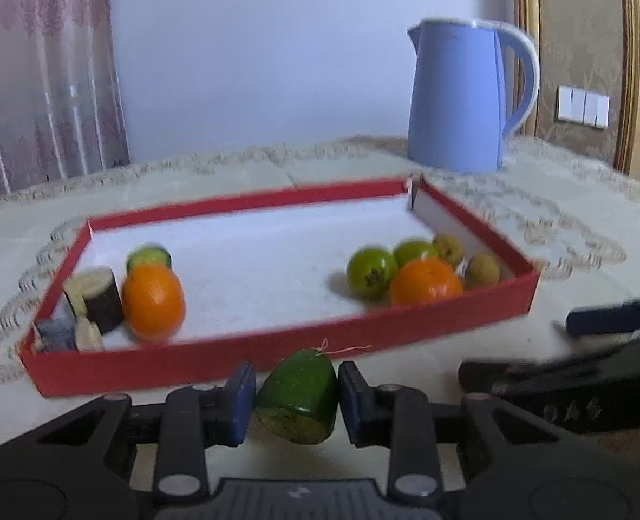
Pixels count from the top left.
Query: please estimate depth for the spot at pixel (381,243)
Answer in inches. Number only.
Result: 13.4
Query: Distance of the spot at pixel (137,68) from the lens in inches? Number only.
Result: 43.4
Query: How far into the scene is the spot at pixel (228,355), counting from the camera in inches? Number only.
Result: 7.4
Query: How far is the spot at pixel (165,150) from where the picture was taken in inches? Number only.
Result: 48.4
